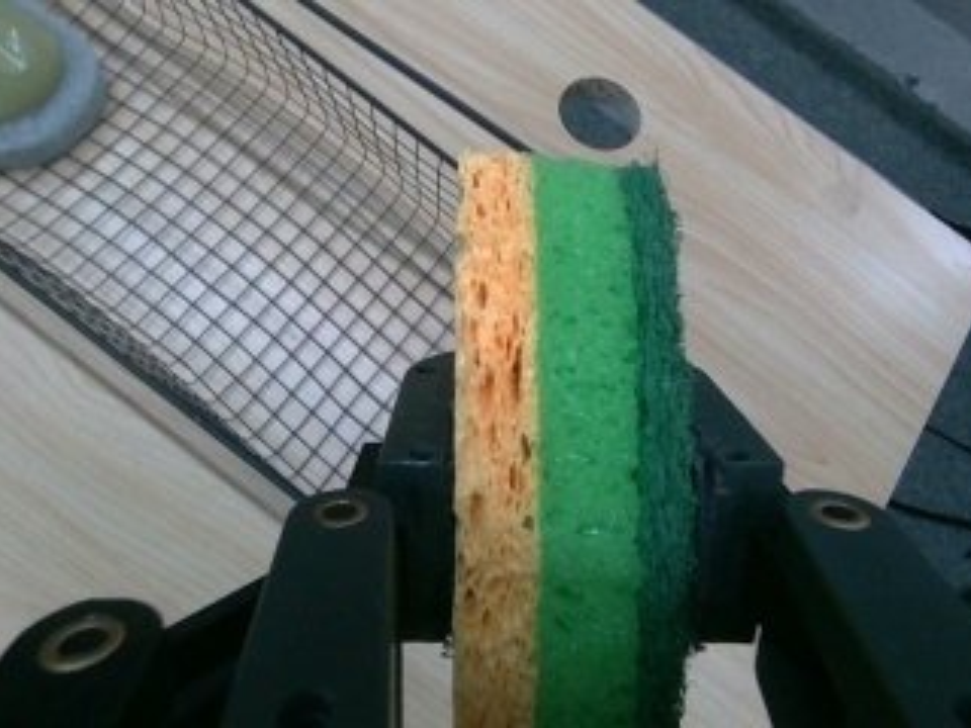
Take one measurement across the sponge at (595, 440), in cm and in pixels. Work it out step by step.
Real size ~ 2.6 cm
Edge pixels: (455, 439), (688, 441)
Apparent size = sqrt((688 - 455)**2 + (441 - 439)**2) = 233 px
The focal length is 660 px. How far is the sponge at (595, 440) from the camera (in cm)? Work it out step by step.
Depth = focal length * real size / apparent size = 660 * 2.6 / 233 = 7.4 cm
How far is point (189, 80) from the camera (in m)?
0.344
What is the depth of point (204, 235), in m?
0.325
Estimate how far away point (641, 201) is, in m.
0.080
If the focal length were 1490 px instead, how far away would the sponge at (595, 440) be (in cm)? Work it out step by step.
Depth = focal length * real size / apparent size = 1490 * 2.6 / 233 = 16.6 cm
